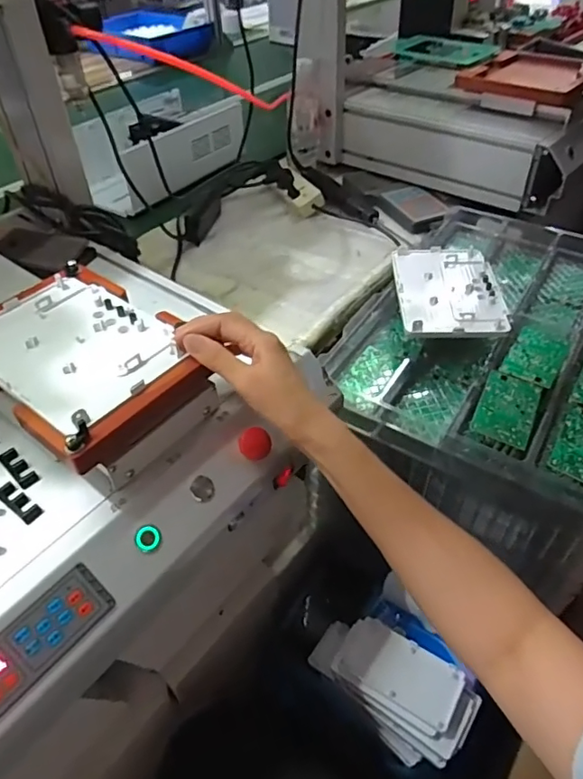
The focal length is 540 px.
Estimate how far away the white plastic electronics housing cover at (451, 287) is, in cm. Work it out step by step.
Edges: (396, 292), (502, 293)
Actual size ≈ 14.4 cm
Apparent size = √((502 − 396)² + (293 − 292)²) = 106 px
Distance = focal length × actual size ÷ apparent size = 540 × 14.4 ÷ 106 = 73.4 cm
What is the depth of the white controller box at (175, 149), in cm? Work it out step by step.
Edges: (85, 176), (243, 120)
Actual size ≈ 36.3 cm
Apparent size = √((243 − 85)² + (176 − 120)²) = 168 px
Distance = focal length × actual size ÷ apparent size = 540 × 36.3 ÷ 168 = 116.7 cm
